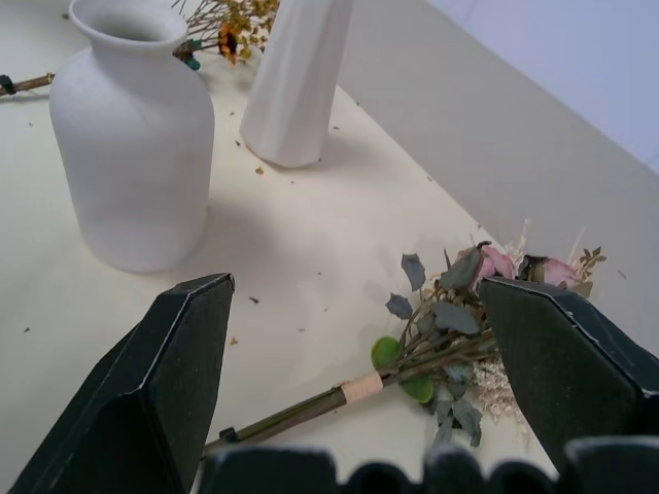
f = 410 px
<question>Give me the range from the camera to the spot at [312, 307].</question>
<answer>The camera sees the spot at [312, 307] at a depth of 26.9 centimeters.</answer>
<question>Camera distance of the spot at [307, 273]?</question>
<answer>The camera is separated from the spot at [307, 273] by 28.6 centimeters.</answer>
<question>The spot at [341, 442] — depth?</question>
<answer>The spot at [341, 442] appears at a camera distance of 22.0 centimeters.</answer>
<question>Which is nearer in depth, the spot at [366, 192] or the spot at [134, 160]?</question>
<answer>Of the spot at [366, 192] and the spot at [134, 160], the camera is closer to the spot at [134, 160].</answer>
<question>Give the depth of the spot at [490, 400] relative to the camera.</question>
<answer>From the viewpoint of this photo, the spot at [490, 400] is 25.3 centimeters away.</answer>
